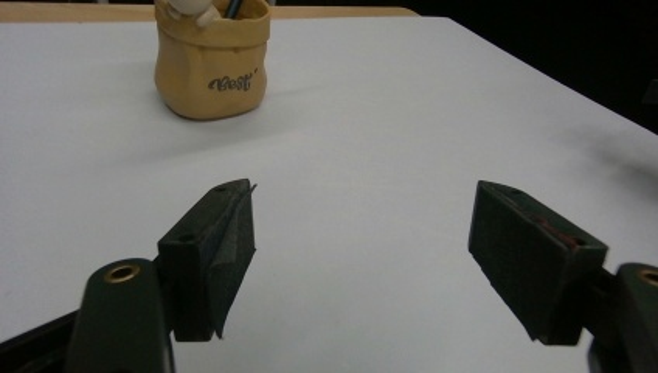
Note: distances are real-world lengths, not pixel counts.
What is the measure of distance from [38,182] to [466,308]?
25.0 centimetres

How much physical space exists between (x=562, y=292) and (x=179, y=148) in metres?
0.225

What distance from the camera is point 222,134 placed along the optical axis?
25.2cm

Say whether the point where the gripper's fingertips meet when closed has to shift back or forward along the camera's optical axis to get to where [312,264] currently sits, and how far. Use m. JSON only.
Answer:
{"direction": "forward", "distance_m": 0.076}

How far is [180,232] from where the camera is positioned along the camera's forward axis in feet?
0.230

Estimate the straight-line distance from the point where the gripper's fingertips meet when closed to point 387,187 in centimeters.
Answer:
14.6

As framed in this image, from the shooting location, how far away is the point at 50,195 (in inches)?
7.03

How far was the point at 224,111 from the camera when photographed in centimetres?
25.9

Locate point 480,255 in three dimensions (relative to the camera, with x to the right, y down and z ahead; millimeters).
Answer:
(42, 19, 93)

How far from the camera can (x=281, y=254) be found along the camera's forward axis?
0.619 feet

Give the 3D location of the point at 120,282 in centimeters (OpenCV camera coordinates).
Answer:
(-3.9, 1.8, 6.2)

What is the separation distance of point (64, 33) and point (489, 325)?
40.9 cm

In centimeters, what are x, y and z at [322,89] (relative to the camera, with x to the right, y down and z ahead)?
(-0.6, -9.7, 33.8)

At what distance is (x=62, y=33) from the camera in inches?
11.79

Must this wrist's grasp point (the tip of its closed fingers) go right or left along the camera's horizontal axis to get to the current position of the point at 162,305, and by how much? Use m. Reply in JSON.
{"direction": "left", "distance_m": 0.039}

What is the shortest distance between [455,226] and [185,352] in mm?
187

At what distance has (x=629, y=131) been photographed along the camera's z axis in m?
0.457

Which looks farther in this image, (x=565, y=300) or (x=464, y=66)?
(x=464, y=66)

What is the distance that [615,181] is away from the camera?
1.149 ft

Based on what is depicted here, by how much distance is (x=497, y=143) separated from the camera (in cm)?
34.5

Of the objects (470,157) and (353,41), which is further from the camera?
(353,41)

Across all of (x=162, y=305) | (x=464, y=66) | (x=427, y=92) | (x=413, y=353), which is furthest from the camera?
(x=464, y=66)

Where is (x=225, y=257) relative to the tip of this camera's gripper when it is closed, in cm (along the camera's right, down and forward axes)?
(-3.5, 1.0, -3.4)

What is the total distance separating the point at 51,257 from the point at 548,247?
0.644 ft

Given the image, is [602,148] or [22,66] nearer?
[22,66]

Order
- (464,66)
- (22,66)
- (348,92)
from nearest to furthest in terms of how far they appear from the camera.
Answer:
(22,66), (348,92), (464,66)

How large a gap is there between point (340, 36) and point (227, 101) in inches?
10.24
